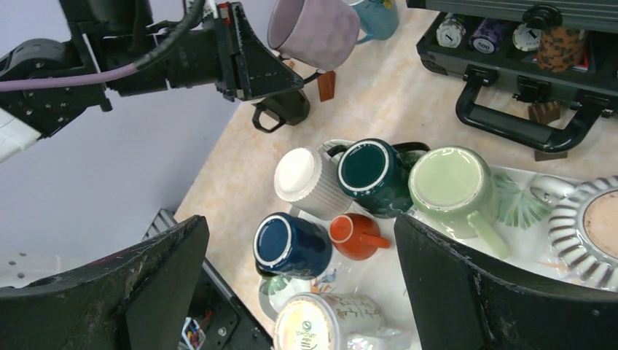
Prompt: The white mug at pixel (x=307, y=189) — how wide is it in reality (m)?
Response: 0.080 metres

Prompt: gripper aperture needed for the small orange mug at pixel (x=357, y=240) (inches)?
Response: 2.6 inches

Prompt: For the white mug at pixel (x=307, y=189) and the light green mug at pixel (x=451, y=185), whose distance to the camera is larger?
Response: the white mug

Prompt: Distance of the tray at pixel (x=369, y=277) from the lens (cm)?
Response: 42.5 centimetres

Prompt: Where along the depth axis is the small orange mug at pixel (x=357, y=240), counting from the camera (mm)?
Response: 407 millimetres

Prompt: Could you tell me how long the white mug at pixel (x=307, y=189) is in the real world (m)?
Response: 0.122 metres

